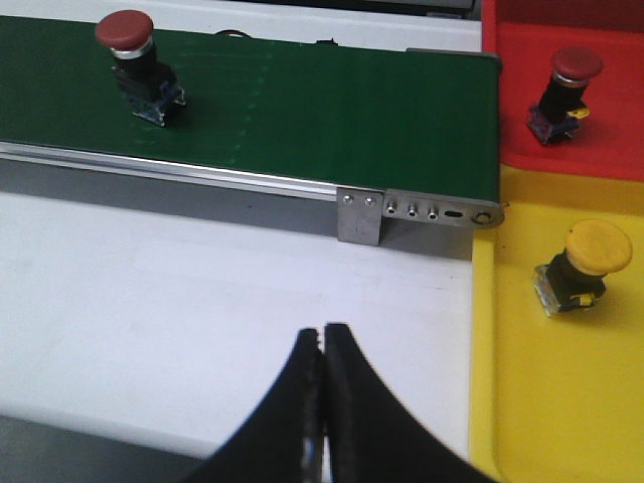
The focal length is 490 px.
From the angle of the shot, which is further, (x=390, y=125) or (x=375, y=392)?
(x=390, y=125)

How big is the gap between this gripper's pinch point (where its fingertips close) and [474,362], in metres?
0.232

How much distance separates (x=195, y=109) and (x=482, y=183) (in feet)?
0.735

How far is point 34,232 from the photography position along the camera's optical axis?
1.375 feet

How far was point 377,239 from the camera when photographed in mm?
390

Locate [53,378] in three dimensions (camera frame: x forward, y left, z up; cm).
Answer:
(34.8, 18.4, -10.4)

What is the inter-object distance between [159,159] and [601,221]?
0.986 feet

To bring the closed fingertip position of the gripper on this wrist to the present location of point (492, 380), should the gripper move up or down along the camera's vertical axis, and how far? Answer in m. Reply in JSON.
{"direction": "down", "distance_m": 0.063}

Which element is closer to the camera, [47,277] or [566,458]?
[566,458]

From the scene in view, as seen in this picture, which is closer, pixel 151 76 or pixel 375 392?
pixel 375 392

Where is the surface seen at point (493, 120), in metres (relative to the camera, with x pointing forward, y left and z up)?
(0.372, -0.130, 0.082)

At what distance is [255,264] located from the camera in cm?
39.4

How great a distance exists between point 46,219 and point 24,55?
0.146 meters

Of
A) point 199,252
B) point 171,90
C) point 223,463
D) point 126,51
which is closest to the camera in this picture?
point 223,463

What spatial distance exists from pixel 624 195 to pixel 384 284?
201mm

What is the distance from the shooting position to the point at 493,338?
0.328m

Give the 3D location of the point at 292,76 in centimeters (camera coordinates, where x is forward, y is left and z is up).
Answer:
(40.7, 2.2, 12.5)

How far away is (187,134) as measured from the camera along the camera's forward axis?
1.235 feet

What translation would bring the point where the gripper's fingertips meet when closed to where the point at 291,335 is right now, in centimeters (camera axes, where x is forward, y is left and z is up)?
(24.2, 2.3, -4.5)

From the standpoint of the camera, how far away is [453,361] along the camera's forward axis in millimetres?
343

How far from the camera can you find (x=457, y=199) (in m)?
0.332

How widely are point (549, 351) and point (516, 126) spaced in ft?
0.709

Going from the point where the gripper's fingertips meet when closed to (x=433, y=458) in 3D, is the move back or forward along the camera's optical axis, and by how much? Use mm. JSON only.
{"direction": "back", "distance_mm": 52}

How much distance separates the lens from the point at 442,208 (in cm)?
33.9

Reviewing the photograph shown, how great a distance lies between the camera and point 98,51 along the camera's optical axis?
0.434 metres

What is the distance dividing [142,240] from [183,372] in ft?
0.399

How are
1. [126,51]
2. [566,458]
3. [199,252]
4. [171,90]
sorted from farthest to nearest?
[199,252], [171,90], [126,51], [566,458]
